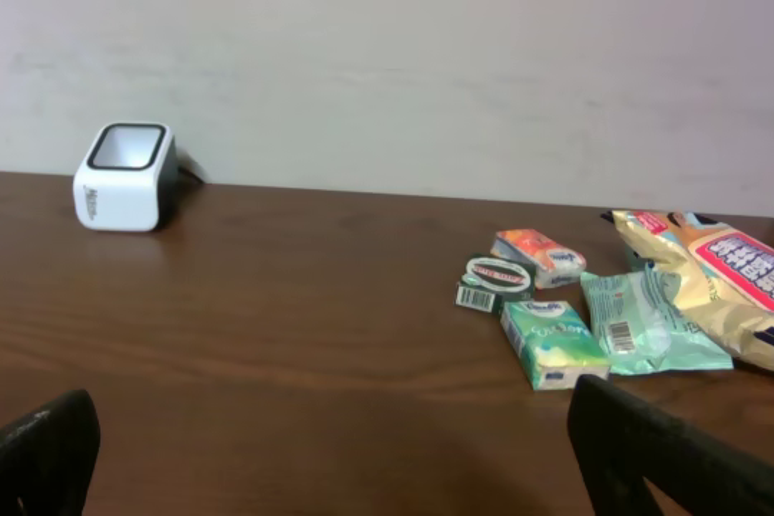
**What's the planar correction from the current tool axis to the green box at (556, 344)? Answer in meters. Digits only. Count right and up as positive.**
0.167, -0.124

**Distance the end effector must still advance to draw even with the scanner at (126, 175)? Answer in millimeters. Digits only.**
393

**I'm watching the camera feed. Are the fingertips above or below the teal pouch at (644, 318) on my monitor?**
below

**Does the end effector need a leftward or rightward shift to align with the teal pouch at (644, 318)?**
right

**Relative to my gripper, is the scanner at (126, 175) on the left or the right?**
left

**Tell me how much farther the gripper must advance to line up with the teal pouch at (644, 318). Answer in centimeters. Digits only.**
23.1

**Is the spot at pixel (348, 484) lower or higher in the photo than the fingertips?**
lower

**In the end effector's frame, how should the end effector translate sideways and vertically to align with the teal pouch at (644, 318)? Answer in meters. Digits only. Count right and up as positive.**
0.245, -0.119

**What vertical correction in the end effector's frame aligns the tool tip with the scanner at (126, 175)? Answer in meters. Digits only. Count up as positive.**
-0.051

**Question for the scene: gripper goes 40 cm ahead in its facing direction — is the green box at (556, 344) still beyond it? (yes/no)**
no

